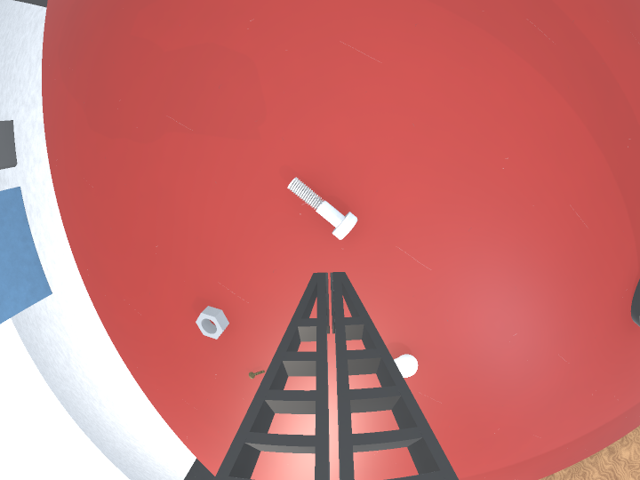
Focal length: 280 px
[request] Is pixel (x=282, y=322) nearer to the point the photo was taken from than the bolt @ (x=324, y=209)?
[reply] no
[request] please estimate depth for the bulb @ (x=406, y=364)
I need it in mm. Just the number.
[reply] 204
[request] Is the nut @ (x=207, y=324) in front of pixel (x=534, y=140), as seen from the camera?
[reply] no
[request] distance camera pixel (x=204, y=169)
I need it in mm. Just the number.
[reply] 205
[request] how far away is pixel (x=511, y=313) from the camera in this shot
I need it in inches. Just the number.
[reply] 7.6
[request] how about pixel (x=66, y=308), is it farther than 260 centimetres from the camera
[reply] no
